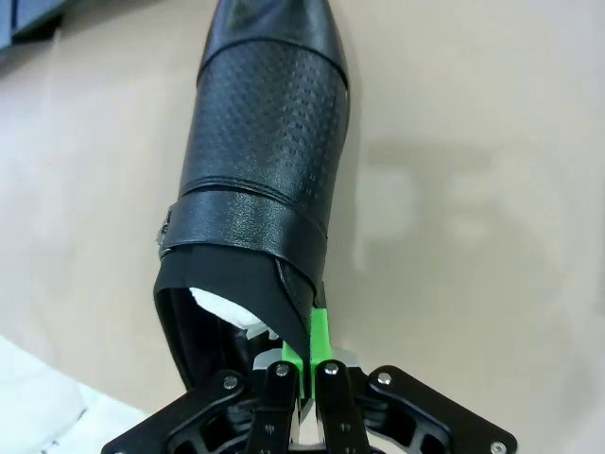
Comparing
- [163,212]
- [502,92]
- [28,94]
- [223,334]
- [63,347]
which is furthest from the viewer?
[63,347]

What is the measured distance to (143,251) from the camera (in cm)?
26.2

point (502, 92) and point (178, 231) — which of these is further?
point (502, 92)

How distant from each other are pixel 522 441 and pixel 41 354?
554 millimetres

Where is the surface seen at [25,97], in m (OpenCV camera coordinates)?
(-0.320, -0.157, 0.281)

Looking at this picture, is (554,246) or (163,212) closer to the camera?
(554,246)

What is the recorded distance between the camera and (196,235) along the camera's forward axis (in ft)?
0.366

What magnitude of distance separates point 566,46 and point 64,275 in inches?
19.00

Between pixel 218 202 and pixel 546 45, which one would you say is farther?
pixel 546 45

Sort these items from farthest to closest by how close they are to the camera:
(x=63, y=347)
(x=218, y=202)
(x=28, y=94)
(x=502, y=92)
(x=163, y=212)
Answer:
(x=63, y=347)
(x=28, y=94)
(x=163, y=212)
(x=502, y=92)
(x=218, y=202)

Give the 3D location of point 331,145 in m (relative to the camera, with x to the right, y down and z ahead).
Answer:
(0.012, -0.036, 0.137)

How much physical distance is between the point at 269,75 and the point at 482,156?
140 millimetres

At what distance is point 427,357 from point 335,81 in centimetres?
18.6

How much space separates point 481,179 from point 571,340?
142 mm

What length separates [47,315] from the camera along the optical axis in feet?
1.052

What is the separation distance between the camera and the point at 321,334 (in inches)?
4.88

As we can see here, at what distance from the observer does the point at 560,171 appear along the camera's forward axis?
17.6cm

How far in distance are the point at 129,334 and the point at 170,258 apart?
22.4 centimetres

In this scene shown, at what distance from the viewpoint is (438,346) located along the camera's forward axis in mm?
215

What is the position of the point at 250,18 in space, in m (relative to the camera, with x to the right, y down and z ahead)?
(-0.024, -0.096, 0.132)

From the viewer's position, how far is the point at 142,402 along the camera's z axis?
0.299 meters

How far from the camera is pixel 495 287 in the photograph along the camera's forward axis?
0.653ft

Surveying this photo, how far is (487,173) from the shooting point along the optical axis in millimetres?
190
